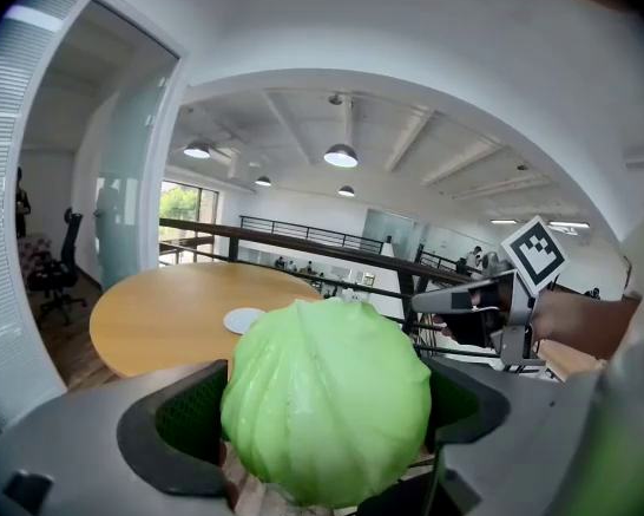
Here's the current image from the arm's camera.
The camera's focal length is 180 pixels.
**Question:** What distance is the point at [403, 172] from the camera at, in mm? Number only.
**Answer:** 5975

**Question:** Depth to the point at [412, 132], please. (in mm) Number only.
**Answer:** 3356

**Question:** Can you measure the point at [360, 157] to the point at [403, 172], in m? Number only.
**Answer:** 1.737

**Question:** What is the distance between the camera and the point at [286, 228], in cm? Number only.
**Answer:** 720.3

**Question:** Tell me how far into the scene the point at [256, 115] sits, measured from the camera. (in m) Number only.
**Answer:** 3.648

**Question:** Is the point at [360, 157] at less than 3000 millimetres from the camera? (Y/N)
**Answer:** N

